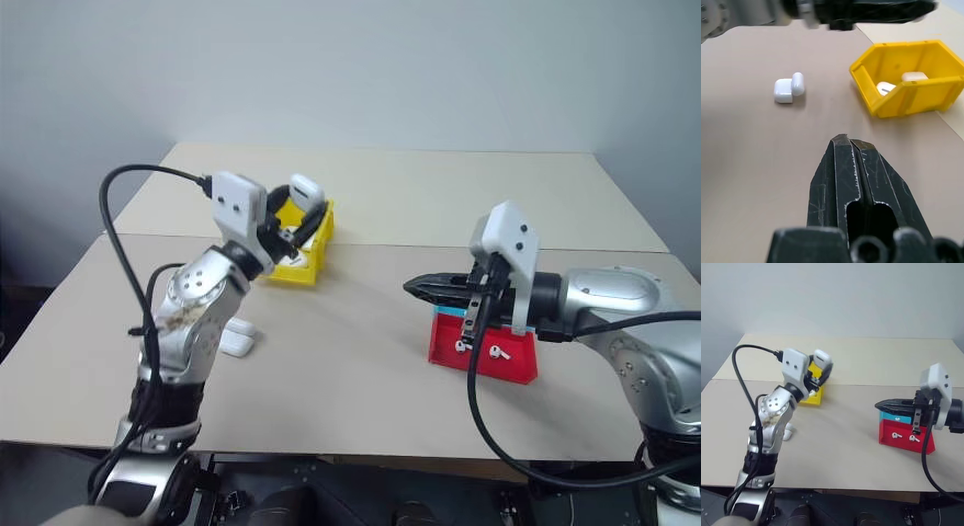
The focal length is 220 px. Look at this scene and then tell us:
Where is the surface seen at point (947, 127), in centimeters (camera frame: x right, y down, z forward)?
(17.9, -0.6, 33.3)

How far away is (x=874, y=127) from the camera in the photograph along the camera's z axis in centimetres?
31.7

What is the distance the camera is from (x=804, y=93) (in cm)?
34.8

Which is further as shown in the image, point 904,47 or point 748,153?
point 904,47

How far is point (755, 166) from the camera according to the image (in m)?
0.261

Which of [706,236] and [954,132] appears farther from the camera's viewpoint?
[954,132]

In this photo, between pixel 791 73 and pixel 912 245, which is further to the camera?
pixel 791 73

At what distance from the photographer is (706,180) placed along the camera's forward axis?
0.802 feet

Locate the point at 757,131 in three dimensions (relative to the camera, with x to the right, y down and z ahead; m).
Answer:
(-0.102, 0.000, 0.294)

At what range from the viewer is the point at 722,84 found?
0.346 meters

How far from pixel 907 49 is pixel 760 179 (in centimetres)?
29.8

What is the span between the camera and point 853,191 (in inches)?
2.36

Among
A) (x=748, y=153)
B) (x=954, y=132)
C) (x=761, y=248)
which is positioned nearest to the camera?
(x=761, y=248)

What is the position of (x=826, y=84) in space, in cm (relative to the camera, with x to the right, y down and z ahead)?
(-1.0, -8.0, 36.7)

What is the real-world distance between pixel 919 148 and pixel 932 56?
176mm

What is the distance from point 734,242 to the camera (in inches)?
8.17

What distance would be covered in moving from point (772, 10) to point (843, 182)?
0.203 metres

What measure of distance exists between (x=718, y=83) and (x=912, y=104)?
30.4 centimetres

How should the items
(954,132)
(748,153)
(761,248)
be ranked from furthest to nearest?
(954,132), (748,153), (761,248)

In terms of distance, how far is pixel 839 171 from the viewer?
66 millimetres

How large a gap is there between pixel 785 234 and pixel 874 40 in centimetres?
49.8

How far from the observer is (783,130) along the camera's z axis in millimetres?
299

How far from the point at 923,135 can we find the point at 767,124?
226mm
